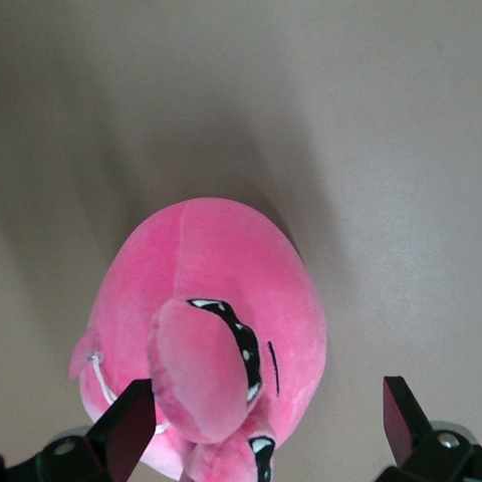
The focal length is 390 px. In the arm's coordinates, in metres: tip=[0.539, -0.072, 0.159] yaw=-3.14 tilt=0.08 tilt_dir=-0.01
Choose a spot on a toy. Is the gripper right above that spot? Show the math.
Toy: at (208, 310)
Going straight down, the gripper lands at: (279, 346)
Error right in the image ≈ -0.025 m
Error up in the image ≈ 0.031 m
Image right, in the arm's axes = (cos(yaw), sin(yaw)) = (cos(-3.14), sin(-3.14)) = (-1.000, -0.002)
Image up, in the arm's axes = (-sin(yaw), cos(yaw)) = (0.002, -1.000)
Move = error right × image right + error up × image up = -0.025 × (-1.000, -0.002) + 0.031 × (0.002, -1.000) = (0.025, -0.031) m
Goal = tip + move = (0.539, -0.072) + (0.025, -0.031) = (0.564, -0.103) m
Length of the move = √(0.025² + (-0.031)²) = 0.040 m
Lined up (within 0.02 m)? 0.040 ≥ 0.02, so no
